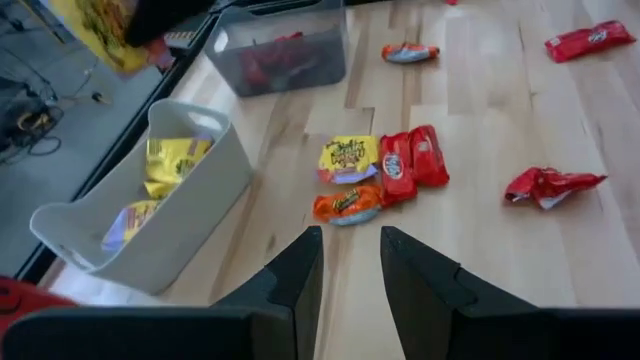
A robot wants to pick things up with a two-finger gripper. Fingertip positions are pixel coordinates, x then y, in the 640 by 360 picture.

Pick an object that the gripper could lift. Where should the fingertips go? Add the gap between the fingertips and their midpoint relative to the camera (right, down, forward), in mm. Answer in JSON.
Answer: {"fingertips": [[494, 196], [603, 187]], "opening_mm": 87, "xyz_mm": [200, 8, 285]}

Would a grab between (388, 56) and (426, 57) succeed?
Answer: No

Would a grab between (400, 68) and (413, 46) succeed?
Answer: Yes

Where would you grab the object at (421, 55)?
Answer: [[424, 70], [427, 44]]

